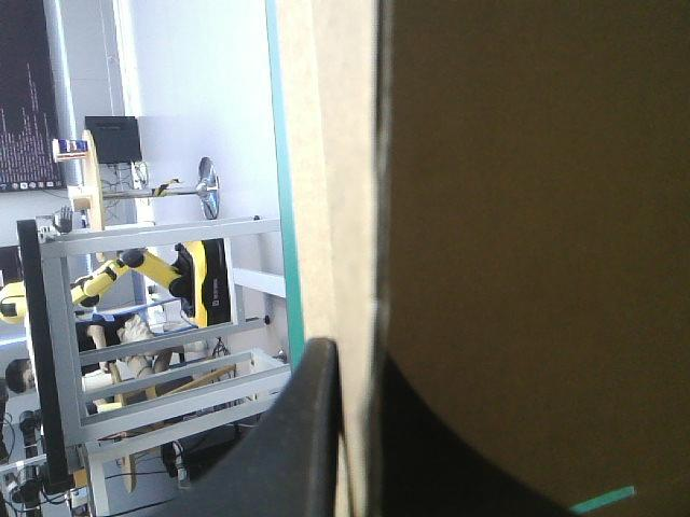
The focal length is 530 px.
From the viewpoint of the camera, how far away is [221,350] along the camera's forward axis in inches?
143.26

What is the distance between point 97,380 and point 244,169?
1428 millimetres

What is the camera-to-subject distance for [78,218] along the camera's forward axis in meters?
3.905

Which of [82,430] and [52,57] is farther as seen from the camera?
[52,57]

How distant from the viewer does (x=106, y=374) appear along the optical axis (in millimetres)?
3040

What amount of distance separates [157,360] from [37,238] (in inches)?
66.54

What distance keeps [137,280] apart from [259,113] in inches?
88.18

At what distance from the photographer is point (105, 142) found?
4.888 metres

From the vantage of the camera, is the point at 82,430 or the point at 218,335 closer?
the point at 82,430

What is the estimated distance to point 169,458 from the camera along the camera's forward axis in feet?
7.422

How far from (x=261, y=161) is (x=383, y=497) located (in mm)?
2821

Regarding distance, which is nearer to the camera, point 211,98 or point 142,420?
point 142,420

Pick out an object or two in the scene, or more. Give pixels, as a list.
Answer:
- board (518, 215)

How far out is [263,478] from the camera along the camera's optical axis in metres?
0.066

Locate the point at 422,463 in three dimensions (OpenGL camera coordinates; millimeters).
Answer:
(10, -30, -69)

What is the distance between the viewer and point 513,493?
0.061 meters

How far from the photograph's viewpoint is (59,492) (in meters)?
1.830

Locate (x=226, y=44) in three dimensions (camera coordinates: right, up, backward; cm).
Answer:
(-63.3, 104.4, -297.9)
